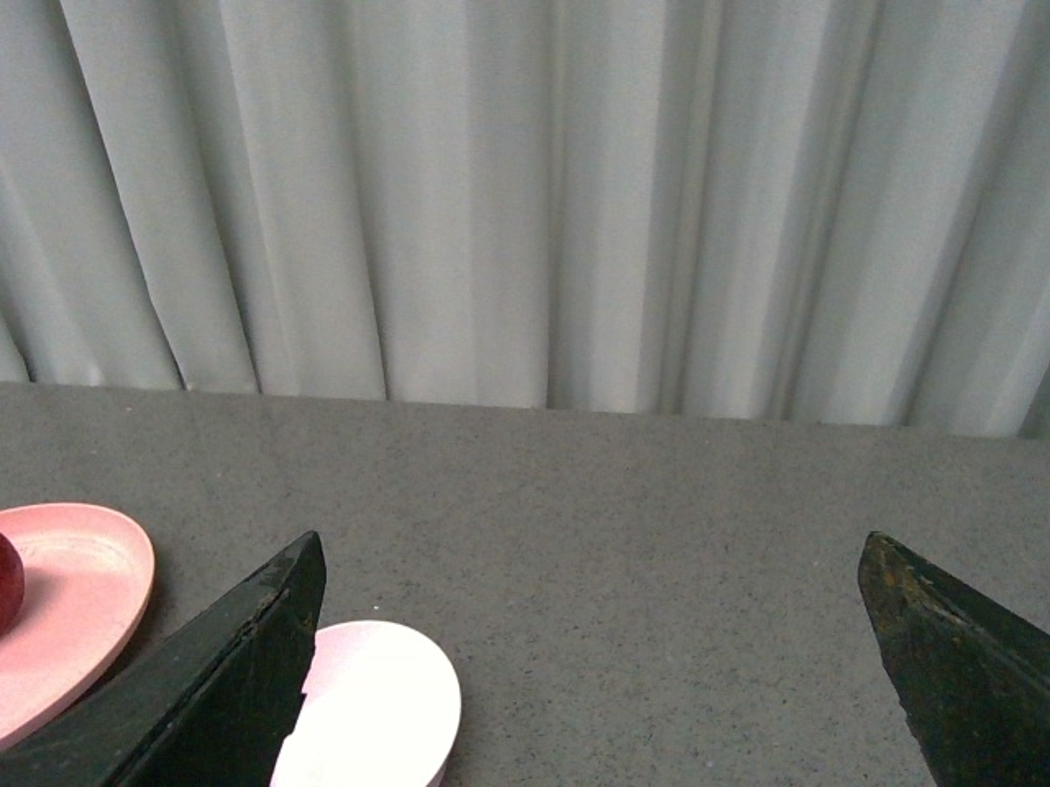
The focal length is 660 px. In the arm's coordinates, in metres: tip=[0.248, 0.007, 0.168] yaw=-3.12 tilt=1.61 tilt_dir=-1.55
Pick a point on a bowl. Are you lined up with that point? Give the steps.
Bowl: at (381, 714)
Where the gripper would land if it went straight down: below the picture
Error right in the picture ≈ -0.102 m
Error up in the picture ≈ 0.174 m
Picture right, in the arm's axes = (cos(yaw), sin(yaw)) = (cos(-3.12), sin(-3.12)) = (-1.000, -0.022)
Picture up, in the arm's axes = (-sin(yaw), cos(yaw)) = (0.022, -1.000)
Move = error right × picture right + error up × picture up = -0.102 × (-1.000, -0.022) + 0.174 × (0.022, -1.000) = (0.106, -0.172) m
Goal = tip + move = (0.248, 0.007) + (0.106, -0.172) = (0.354, -0.165) m
Length of the move = √(0.106² + (-0.172)²) = 0.202 m
Lined up (within 0.02 m)? 0.202 ≥ 0.02, so no
